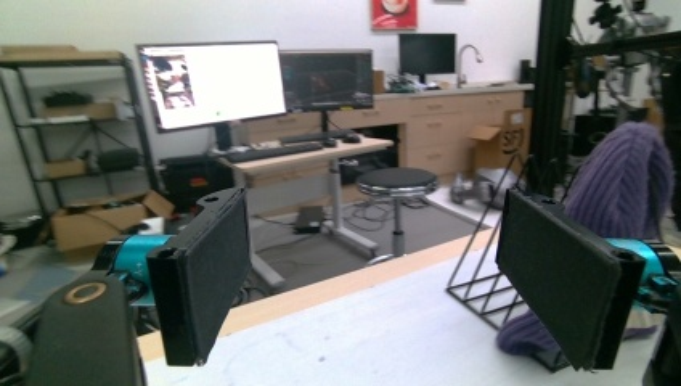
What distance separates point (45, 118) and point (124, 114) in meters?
0.474

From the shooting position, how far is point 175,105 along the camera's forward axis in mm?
1511

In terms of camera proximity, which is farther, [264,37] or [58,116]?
[264,37]

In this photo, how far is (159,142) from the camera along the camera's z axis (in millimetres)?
2826

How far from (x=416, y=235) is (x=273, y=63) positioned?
129.3 cm

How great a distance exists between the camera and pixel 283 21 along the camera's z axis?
289.8 centimetres

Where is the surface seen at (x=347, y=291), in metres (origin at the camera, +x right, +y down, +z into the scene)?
(0.012, 0.146, 0.505)

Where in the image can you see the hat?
(620,180)

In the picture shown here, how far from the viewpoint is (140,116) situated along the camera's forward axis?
260.5 cm

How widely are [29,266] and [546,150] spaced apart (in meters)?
2.876

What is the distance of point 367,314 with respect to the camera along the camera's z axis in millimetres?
430

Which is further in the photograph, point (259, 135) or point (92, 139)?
point (92, 139)

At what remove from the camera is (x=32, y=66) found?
7.402 feet

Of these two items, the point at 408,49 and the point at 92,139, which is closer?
the point at 92,139

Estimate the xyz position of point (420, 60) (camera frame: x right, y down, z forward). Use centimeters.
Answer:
(77.8, -125.9, 334.5)

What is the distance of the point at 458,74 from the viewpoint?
3543 mm

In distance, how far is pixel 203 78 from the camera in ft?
5.080

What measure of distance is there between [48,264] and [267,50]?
73.02 inches
